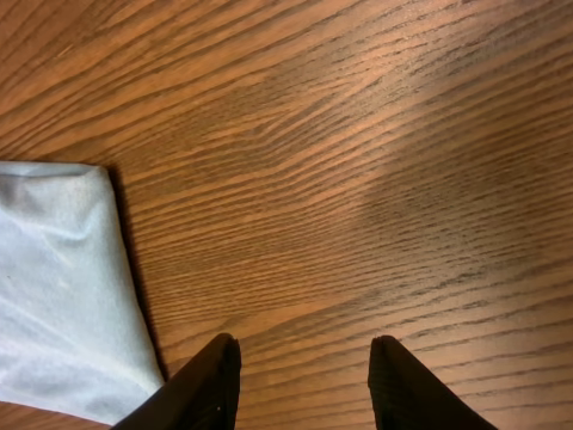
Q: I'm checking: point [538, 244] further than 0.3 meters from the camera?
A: no
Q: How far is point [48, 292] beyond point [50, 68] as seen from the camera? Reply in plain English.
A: The camera's distance to point [48, 292] is greater than its distance to point [50, 68] by 0.066 meters.
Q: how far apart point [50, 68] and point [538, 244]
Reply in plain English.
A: The distance of point [50, 68] from point [538, 244] is about 0.247 meters.
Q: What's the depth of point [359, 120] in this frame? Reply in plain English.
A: From the lens, point [359, 120] is about 0.159 meters away.
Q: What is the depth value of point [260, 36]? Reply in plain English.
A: The distance from the camera to point [260, 36] is 0.161 meters.
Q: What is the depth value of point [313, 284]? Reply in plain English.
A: In this image, the depth of point [313, 284] is roughly 0.194 meters.
